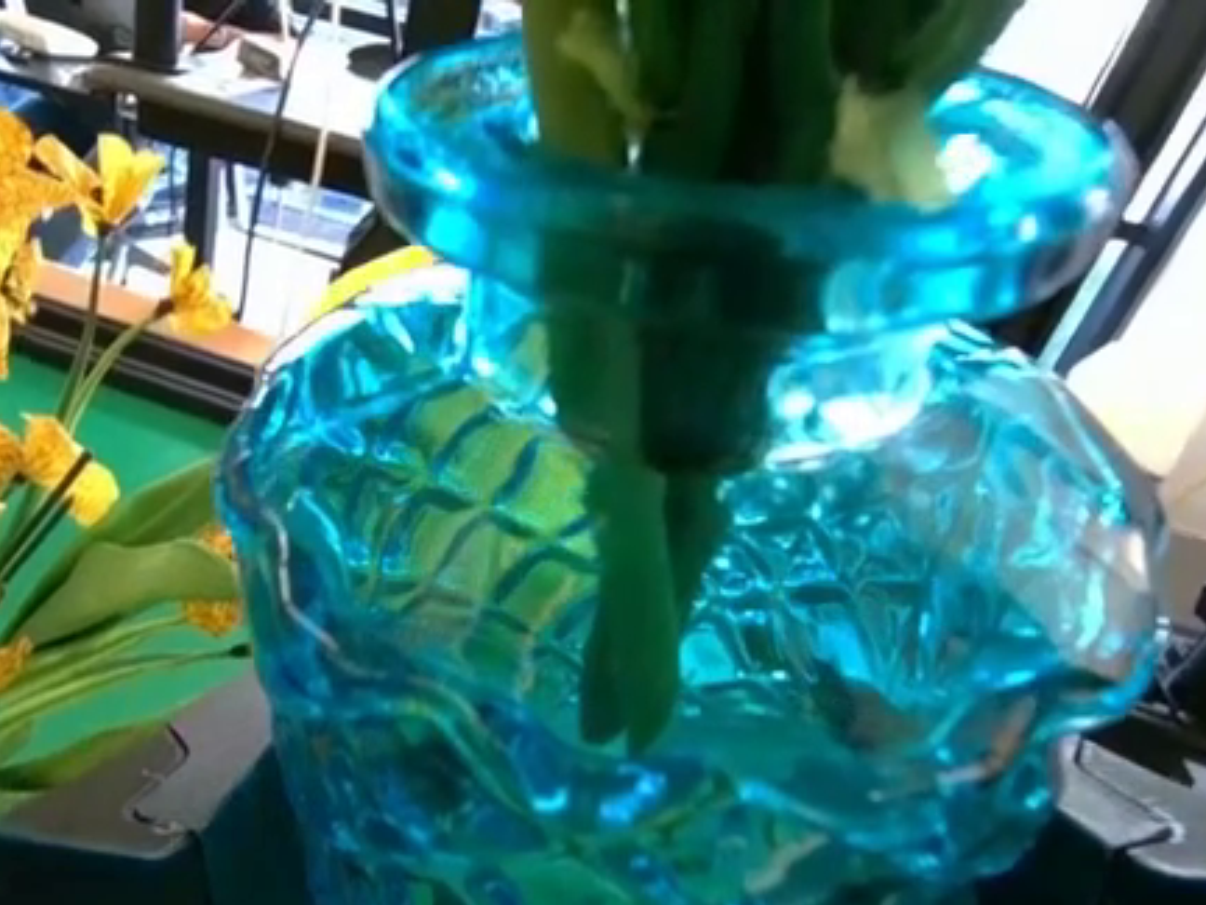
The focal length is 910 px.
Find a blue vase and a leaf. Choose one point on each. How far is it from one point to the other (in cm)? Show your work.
Blue vase: at (741, 864), depth ≈ 6.0 cm
Leaf: at (121, 582), depth ≈ 18.5 cm
Gap across the image ≈ 9.2 cm
Depth gap = 18.5 - 6.0 = 12.5 cm
Total distance = √(gap across the image² + depth gap²) = √(9.2² + 12.5²) = 15.5 cm
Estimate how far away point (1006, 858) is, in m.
0.062
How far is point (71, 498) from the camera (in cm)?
20.5
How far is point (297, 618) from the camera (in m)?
0.064
